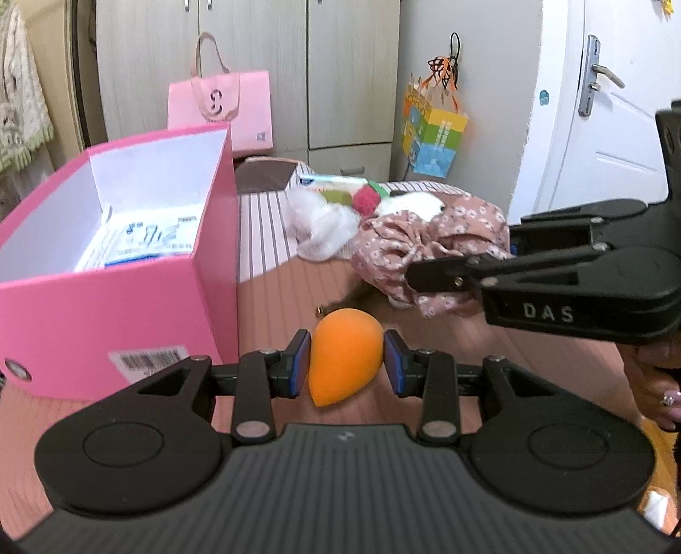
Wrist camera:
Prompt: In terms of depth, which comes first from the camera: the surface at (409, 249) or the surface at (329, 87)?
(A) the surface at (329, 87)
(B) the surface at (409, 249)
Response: B

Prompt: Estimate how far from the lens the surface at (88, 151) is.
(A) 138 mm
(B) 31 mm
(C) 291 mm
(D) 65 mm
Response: C

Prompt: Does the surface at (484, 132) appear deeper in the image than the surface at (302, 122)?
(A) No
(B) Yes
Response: A

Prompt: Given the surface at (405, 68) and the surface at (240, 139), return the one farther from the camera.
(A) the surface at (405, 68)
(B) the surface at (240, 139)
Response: A

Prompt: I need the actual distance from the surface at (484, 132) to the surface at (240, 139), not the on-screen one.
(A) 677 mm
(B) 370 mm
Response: A

